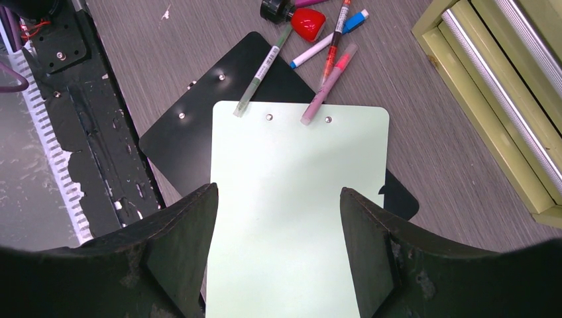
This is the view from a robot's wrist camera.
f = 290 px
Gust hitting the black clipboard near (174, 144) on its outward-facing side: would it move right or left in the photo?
right
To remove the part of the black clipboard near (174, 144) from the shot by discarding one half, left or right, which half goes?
left
